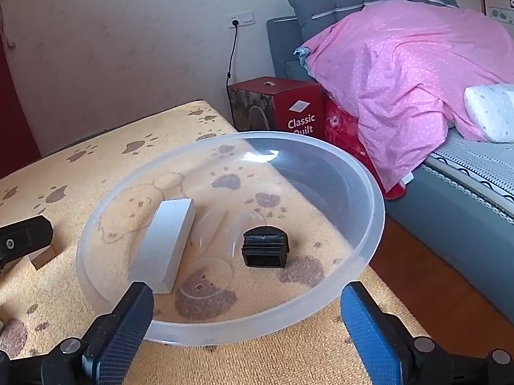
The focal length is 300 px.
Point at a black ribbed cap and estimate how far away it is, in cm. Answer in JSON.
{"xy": [266, 247], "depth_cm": 18.8}
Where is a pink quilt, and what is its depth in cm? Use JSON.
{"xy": [414, 71], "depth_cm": 84.7}
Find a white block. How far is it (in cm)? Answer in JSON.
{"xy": [166, 247], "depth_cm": 20.8}
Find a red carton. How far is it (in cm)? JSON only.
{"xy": [276, 104], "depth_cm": 129.1}
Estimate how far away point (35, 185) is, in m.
0.40
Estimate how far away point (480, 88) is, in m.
0.82
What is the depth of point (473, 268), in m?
0.80
